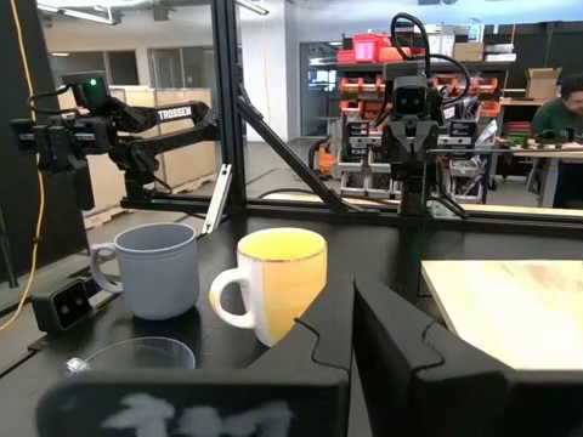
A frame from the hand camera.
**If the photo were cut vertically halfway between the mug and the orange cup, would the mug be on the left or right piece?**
Left

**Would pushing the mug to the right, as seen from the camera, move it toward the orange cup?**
Yes

